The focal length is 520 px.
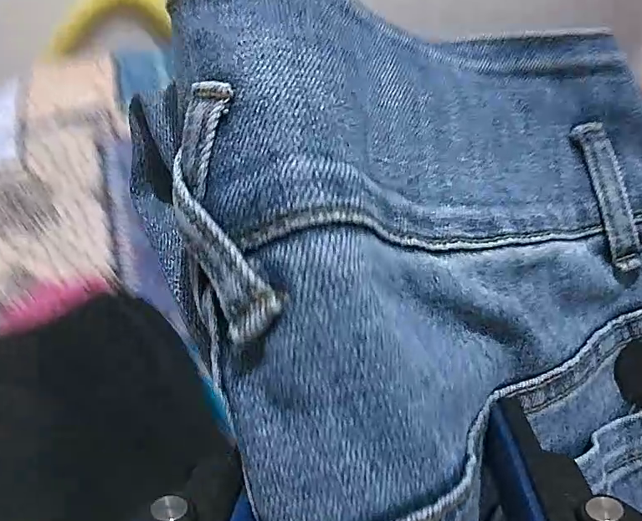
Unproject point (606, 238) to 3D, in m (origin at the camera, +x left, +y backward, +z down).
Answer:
(-0.091, -0.147, -0.008)

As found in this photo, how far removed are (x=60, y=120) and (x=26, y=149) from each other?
0.06 m

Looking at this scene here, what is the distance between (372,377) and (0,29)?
150.5 cm

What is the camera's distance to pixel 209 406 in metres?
0.34

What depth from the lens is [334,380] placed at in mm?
90

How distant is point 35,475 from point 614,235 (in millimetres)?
380

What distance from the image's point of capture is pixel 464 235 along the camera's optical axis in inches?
5.15

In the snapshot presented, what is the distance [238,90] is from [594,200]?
0.387 feet

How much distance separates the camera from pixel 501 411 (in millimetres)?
106

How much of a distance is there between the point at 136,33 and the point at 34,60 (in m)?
0.31

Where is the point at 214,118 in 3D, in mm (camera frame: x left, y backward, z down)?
(22, -99, -28)

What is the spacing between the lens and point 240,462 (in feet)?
0.30

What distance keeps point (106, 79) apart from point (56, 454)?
1.635ft

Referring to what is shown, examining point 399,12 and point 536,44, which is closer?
point 536,44

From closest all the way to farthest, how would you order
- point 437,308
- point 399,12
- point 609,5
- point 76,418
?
1. point 437,308
2. point 76,418
3. point 399,12
4. point 609,5

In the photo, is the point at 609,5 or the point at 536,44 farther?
the point at 609,5

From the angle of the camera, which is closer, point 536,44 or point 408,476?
point 408,476

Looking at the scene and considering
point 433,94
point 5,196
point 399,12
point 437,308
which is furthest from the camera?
point 399,12

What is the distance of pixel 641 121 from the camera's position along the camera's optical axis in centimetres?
15.2

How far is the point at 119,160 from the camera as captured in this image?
0.58 meters

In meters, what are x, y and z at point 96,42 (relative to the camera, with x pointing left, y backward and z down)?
(0.630, -1.233, -0.596)

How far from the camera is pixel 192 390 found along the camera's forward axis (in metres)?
0.35

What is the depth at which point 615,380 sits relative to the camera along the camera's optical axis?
0.15 metres
